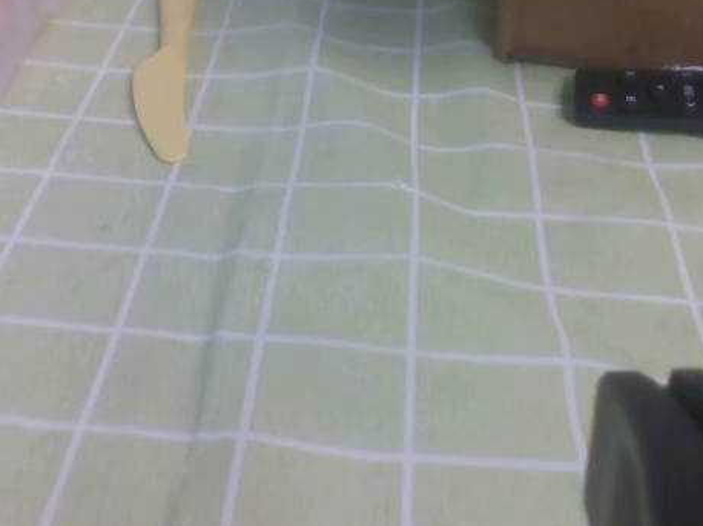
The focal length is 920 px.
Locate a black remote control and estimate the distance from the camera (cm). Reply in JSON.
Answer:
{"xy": [693, 100], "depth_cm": 39.4}

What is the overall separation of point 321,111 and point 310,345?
0.136m

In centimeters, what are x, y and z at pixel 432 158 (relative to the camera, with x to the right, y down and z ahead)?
(3.2, -4.2, 37.2)

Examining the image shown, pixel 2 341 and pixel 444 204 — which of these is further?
pixel 444 204

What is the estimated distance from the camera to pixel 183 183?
13.96 inches

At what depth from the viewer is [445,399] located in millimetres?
280

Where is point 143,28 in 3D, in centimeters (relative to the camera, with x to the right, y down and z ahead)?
(-10.0, -11.3, 44.4)

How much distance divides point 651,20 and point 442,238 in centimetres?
15.3

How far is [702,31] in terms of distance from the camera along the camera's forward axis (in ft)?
1.338

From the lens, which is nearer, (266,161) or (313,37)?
(266,161)

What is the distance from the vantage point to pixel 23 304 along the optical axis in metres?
0.304

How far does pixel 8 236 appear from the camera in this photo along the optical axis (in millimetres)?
328

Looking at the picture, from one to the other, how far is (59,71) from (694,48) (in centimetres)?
28.0

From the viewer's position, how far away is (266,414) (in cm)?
27.2

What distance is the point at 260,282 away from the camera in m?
0.314

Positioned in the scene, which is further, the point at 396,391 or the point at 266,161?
the point at 266,161

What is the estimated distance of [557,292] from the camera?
0.317 metres

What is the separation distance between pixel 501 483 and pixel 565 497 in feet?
0.057
